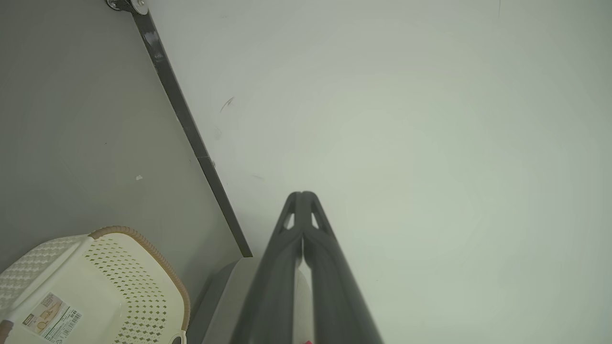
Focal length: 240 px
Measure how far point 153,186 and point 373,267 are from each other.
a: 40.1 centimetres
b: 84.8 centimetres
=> b
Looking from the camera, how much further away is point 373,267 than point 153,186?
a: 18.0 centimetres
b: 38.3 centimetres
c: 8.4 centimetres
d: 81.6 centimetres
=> b
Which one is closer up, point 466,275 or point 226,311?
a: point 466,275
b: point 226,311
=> b
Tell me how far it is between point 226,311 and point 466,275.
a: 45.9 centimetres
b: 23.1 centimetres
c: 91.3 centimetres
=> c
